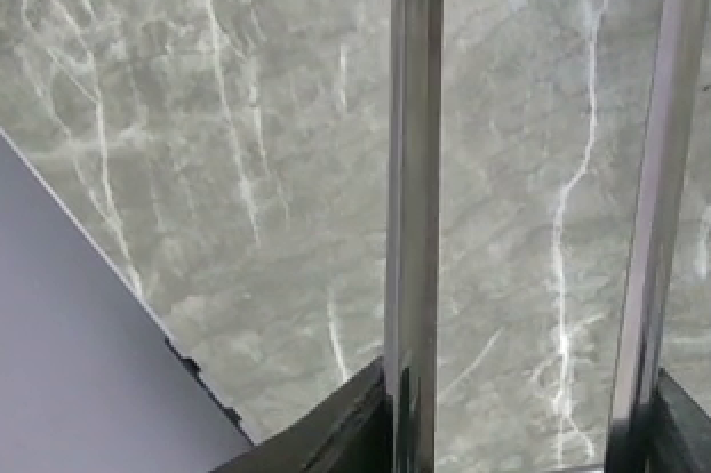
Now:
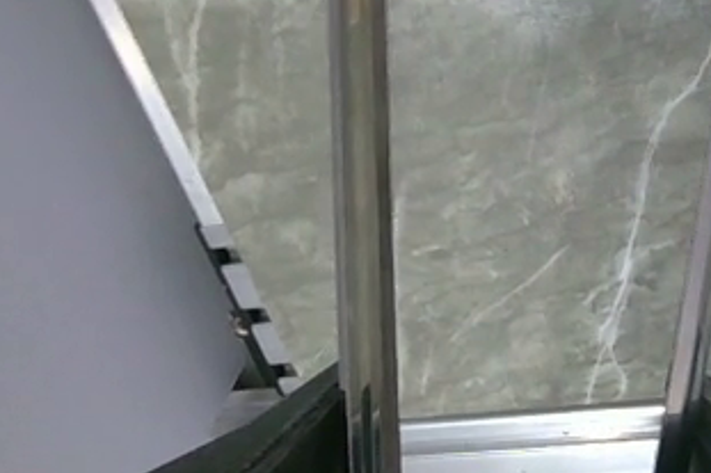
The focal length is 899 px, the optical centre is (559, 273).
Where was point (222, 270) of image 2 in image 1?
[198, 376]
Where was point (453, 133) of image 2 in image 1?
[365, 240]
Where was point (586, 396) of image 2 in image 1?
[557, 462]
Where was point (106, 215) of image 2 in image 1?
[68, 351]
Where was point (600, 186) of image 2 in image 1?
[517, 271]
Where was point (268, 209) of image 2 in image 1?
[215, 325]
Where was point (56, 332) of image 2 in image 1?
out of view
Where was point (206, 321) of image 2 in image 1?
[191, 425]
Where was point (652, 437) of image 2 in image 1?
out of view
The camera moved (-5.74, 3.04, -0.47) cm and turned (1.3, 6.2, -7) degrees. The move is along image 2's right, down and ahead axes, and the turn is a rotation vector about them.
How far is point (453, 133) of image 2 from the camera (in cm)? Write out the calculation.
In image 1: (365, 240)
Lens distortion: small
Without the rotation = (365, 240) rotated by (-1.3, -6.2, 7) degrees = (265, 230)
Parallax in x = 265 - 453 = -188 px
Pixels from centre = 265 - 559 = -294 px
Depth = (focal length * move right - pixels from centre * move ahead) / parallax = (899 * (-5.74) - (-294) * (-0.47)) / (-188) = (-5160.26 - 138.18) / (-188) = -5298.44 / (-188) = 28.2 cm
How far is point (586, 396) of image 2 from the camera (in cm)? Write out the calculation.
In image 1: (557, 462)
Lens distortion: small
Without the rotation = (557, 462) rotated by (-1.3, -6.2, 7) degrees = (435, 477)
Parallax in x = 435 - 586 = -151 px
Pixels from centre = 435 - 559 = -124 px
Depth = (focal length * move right - pixels from centre * move ahead) / parallax = (899 * (-5.74) - (-124) * (-0.47)) / (-151) = (-5160.26 - 58.28) / (-151) = -5218.54 / (-151) = 34.6 cm
